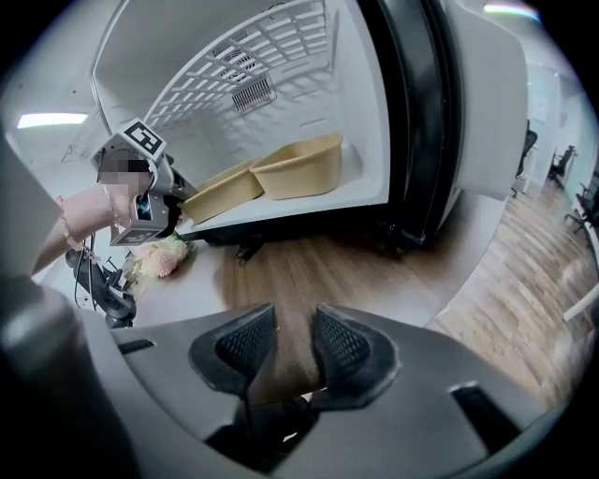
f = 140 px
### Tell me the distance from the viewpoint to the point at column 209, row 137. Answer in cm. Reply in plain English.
About 29.7 cm.

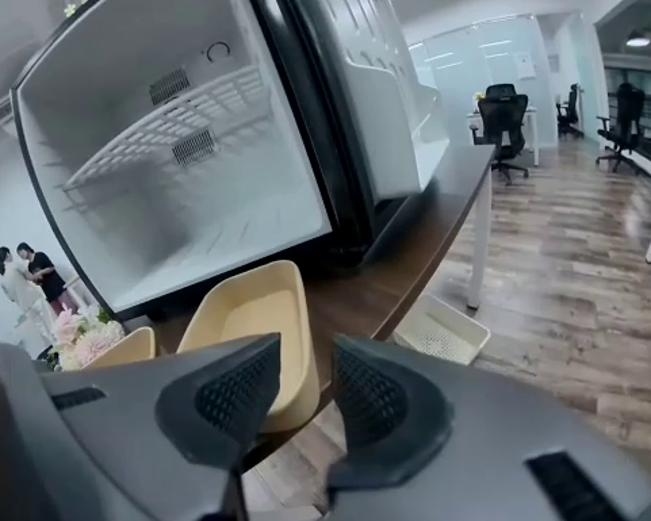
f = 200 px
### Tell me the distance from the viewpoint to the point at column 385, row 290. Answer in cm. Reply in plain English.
About 20.9 cm.

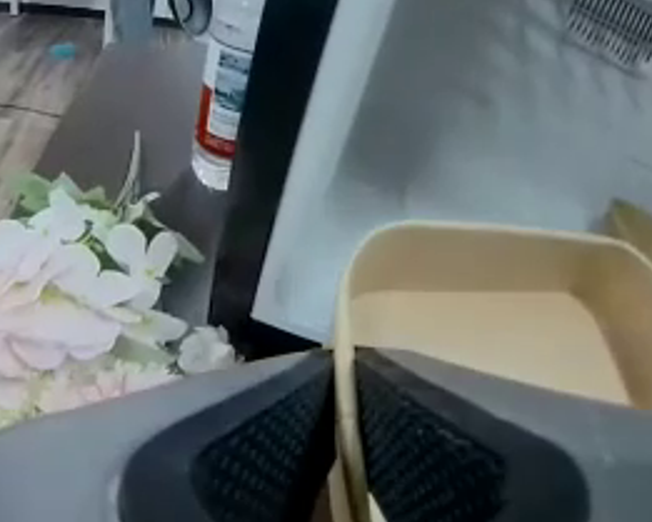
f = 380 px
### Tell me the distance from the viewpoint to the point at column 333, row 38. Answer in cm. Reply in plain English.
About 9.5 cm.

